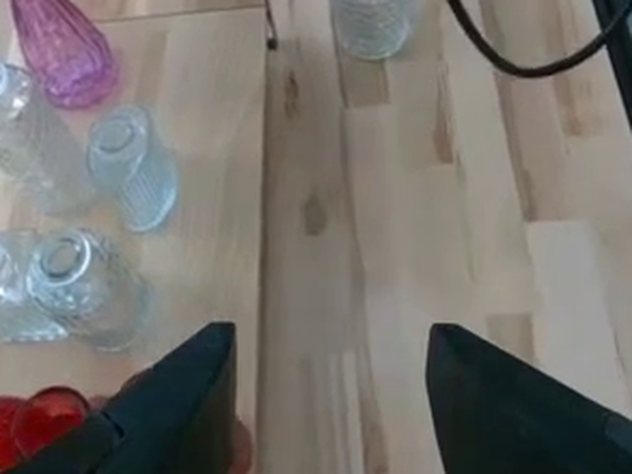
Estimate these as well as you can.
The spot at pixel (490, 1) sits 63 cm from the camera.
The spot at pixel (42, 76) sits 53 cm from the camera.
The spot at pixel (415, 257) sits 53 cm from the camera.
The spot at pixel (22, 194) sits 59 cm from the camera.
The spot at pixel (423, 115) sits 58 cm from the camera.
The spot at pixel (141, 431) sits 7 cm from the camera.
